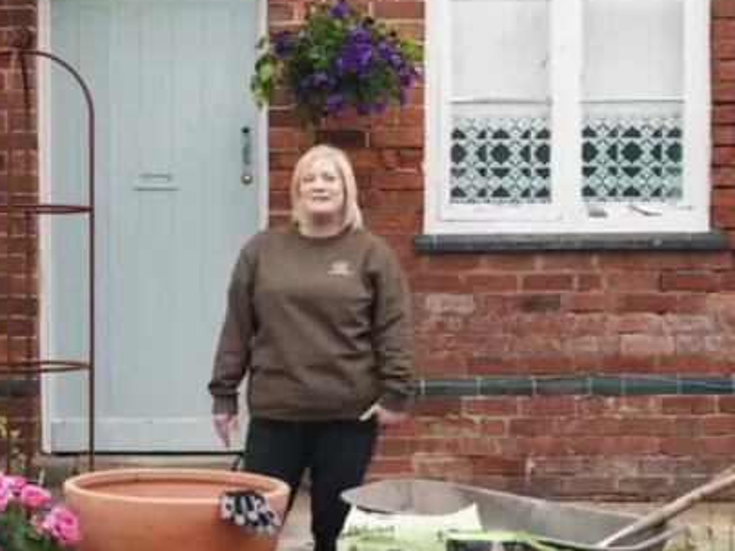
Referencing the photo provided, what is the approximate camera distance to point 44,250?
7874mm

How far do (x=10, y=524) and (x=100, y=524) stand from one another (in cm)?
30

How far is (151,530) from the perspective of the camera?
16.6 feet

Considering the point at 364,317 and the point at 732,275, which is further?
the point at 732,275

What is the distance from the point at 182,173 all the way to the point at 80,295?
794 mm

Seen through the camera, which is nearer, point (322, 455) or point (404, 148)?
point (322, 455)

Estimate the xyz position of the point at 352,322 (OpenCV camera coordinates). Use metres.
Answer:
(-0.05, 0.16, 5.43)

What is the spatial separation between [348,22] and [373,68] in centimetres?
25

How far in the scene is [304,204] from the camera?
5434mm

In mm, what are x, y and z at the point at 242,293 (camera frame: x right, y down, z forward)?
(-433, 63, 5587)

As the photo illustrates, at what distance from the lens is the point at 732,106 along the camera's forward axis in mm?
7809

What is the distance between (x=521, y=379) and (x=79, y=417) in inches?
86.2

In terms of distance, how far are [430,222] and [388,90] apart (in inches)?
30.2

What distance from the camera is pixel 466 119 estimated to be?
7913mm

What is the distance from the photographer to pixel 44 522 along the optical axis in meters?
5.00

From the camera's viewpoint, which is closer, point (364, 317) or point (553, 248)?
point (364, 317)

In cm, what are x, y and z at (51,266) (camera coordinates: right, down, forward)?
(-156, -5, 793)

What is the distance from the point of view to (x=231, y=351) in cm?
562

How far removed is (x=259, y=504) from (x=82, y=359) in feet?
10.3

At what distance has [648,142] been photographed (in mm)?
7899

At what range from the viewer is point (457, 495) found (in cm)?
528
